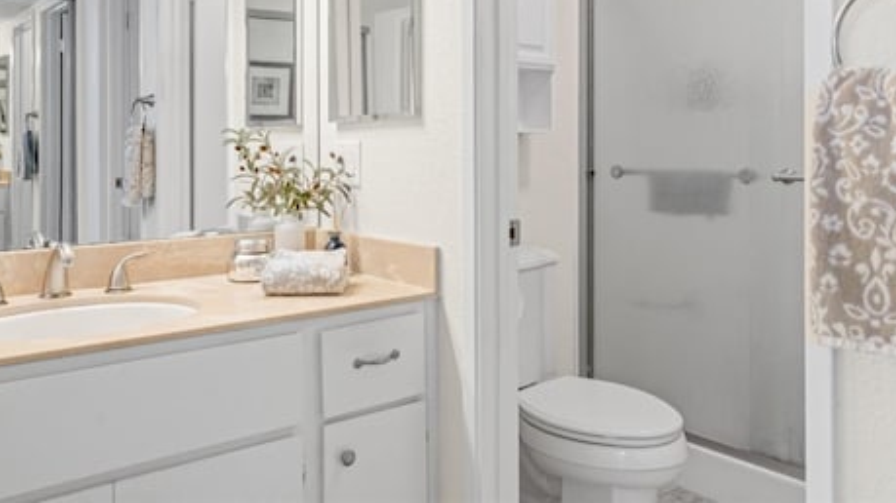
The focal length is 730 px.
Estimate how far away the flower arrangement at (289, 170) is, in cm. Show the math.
Opposite edges: (234, 162), (355, 189)
Physical span ≈ 35.6 cm
Apparent span = √((355 - 234)² + (189 - 162)²) = 124 px
Depth = focal length × physical span / apparent span = 730 × 35.6 / 124 = 209.6 cm
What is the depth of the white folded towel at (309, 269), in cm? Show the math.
Opposite edges: (260, 273), (349, 271)
Physical span ≈ 20.7 cm
Apparent span = √((349 - 260)² + (273 - 271)²) = 89 px
Depth = focal length × physical span / apparent span = 730 × 20.7 / 89 = 169.8 cm
